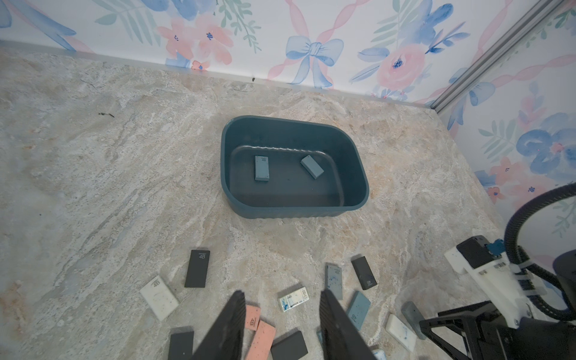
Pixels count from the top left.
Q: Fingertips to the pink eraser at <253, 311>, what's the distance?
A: about 20.5cm
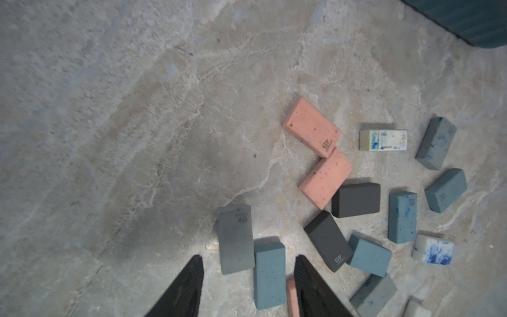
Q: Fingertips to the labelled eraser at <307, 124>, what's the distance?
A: about 9.6cm
